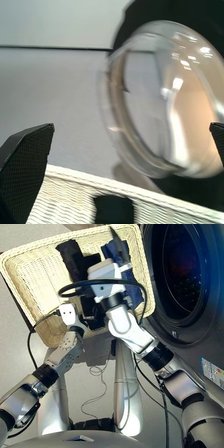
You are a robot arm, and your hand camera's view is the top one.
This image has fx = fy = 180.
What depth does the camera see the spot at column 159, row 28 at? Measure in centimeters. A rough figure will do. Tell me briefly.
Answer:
In camera coordinates, the spot at column 159, row 28 has a depth of 28 centimeters.
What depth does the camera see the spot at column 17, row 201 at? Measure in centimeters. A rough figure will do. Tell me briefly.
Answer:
In camera coordinates, the spot at column 17, row 201 has a depth of 7 centimeters.
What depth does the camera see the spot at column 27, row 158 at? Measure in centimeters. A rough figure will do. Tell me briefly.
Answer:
In camera coordinates, the spot at column 27, row 158 has a depth of 8 centimeters.
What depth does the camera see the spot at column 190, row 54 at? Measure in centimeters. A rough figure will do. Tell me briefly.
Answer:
In camera coordinates, the spot at column 190, row 54 has a depth of 25 centimeters.
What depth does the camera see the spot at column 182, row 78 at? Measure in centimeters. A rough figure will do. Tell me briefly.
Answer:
In camera coordinates, the spot at column 182, row 78 has a depth of 25 centimeters.
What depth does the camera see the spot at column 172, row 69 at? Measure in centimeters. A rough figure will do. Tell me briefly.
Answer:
In camera coordinates, the spot at column 172, row 69 has a depth of 26 centimeters.
